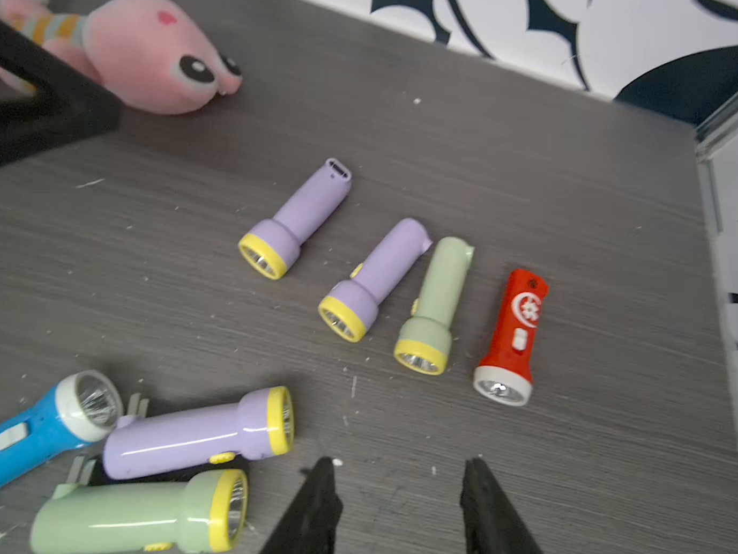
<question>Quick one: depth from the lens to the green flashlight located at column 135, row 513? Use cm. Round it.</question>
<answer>about 25 centimeters</answer>
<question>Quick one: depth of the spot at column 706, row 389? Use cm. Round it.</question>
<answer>about 32 centimeters</answer>
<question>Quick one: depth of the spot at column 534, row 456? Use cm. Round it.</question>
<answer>about 30 centimeters</answer>
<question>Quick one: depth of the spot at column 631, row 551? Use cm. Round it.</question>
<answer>about 28 centimeters</answer>
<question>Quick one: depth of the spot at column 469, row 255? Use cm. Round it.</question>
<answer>about 33 centimeters</answer>
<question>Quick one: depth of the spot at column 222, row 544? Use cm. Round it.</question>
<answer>about 24 centimeters</answer>
